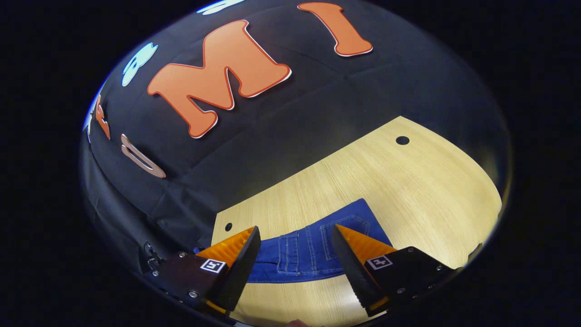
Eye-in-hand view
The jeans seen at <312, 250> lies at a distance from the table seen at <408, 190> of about 0.30 metres.
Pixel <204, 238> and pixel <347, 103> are 1.15 metres apart.
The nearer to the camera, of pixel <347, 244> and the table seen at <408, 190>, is pixel <347, 244>.
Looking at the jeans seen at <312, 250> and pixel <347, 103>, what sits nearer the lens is the jeans seen at <312, 250>.
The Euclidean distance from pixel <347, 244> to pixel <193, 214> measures 0.83 metres.
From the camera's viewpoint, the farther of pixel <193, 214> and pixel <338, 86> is pixel <193, 214>.
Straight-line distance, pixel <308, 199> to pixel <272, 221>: 0.16 metres.
